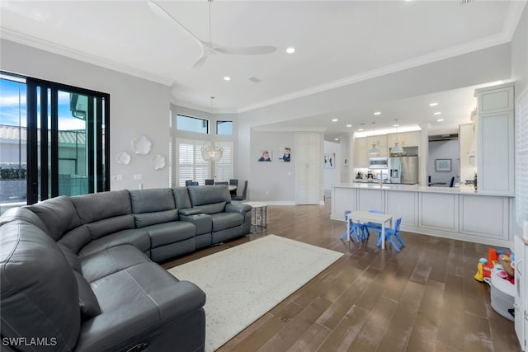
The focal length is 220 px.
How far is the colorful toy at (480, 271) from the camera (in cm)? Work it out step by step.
Edges: (482, 257), (478, 281)
True size ≈ 29.1 cm
Apparent size = √((482 - 478)² + (281 - 257)²) = 24 px
Distance from the camera = focal length · true size / apparent size = 220 · 29.1 / 24 = 266.8 cm
